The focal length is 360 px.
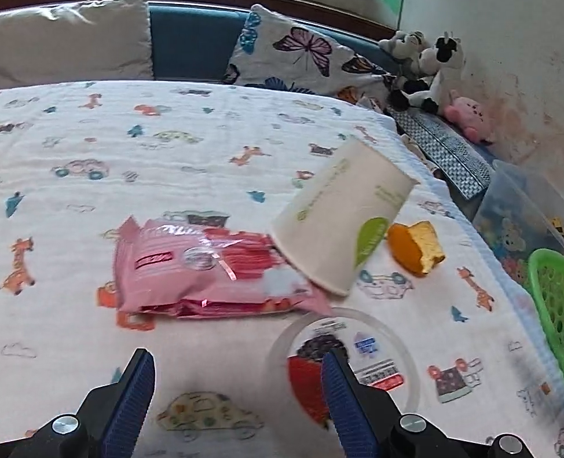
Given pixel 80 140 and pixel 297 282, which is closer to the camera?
pixel 297 282

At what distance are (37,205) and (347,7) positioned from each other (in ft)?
6.711

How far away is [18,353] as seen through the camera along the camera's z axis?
0.476ft

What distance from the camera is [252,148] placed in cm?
37.1

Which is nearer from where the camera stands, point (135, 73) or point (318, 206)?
point (318, 206)

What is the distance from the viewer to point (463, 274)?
30.6 centimetres

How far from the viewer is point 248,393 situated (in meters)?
0.172

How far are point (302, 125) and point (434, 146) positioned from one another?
863mm

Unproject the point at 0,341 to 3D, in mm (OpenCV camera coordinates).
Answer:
(-156, 60, 146)

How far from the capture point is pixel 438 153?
1120 mm

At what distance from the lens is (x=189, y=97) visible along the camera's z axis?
44.9 cm

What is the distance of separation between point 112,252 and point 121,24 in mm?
985

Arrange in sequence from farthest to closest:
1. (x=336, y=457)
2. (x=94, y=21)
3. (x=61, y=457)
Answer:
(x=94, y=21) > (x=336, y=457) > (x=61, y=457)

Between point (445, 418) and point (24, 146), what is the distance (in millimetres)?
429

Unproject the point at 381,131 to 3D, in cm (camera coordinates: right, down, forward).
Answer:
(15.6, -15.3, 52.8)

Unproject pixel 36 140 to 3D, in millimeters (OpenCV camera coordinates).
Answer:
(-247, -98, 295)

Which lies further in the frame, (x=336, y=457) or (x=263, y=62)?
(x=263, y=62)

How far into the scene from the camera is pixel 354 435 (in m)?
0.082

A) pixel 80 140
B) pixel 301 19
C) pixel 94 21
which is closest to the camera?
pixel 80 140

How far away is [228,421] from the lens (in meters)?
0.157

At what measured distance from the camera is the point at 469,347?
0.785 feet

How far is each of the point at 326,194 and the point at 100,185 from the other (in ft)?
0.606

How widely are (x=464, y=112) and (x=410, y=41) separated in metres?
0.388
